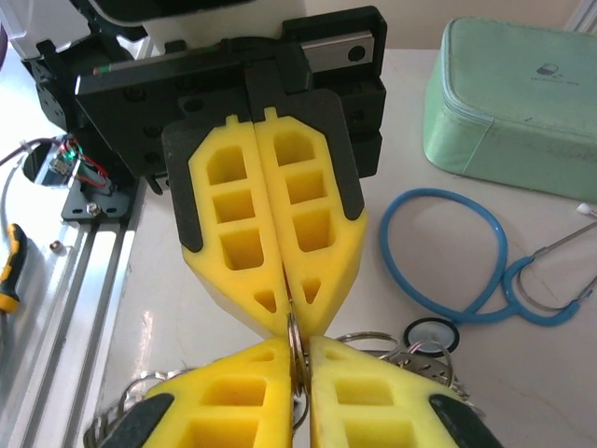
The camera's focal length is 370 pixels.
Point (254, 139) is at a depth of 11 cm.
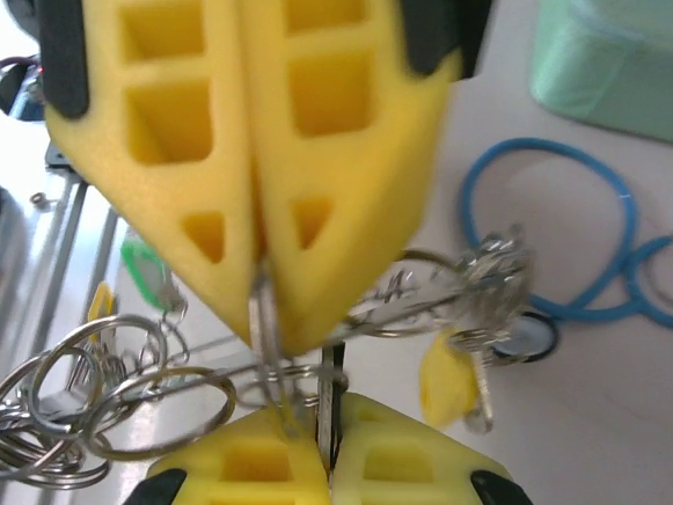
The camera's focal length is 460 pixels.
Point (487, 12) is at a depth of 11 cm.
